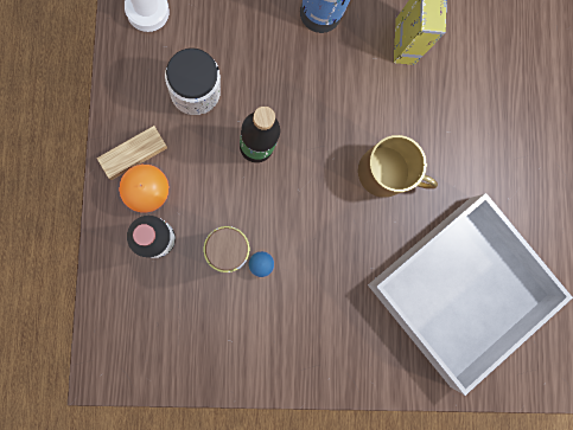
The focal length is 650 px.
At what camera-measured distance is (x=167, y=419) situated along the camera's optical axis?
1740 mm

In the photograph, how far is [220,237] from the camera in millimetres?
971

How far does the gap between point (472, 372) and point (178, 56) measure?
0.70 m

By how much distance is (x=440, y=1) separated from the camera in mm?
994

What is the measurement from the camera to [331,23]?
1.10 meters

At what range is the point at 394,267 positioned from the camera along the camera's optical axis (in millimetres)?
1093

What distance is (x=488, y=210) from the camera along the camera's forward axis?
3.633 feet

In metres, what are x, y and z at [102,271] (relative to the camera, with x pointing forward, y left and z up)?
(1.085, 0.306, -0.094)

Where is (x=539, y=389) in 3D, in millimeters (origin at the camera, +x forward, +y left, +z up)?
(1139, -432, -297)

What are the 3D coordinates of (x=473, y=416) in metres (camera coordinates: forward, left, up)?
(1.816, -0.511, -0.546)

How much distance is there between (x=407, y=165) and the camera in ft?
3.74

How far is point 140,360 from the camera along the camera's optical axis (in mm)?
1081

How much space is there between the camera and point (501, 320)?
1139 mm

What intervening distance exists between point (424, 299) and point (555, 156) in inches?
13.97
